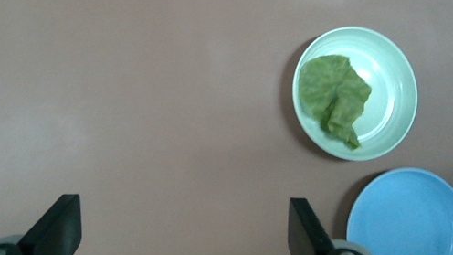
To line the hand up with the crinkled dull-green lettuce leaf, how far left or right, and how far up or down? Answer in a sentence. The in-plane displacement between the gripper axis and the crinkled dull-green lettuce leaf amounts to 20.2cm to the right and 0.9cm up.
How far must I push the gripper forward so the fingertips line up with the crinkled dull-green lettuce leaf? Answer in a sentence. Ignoring sideways offset, the crinkled dull-green lettuce leaf is ahead of the fingertips along the gripper's axis by 36.9cm.
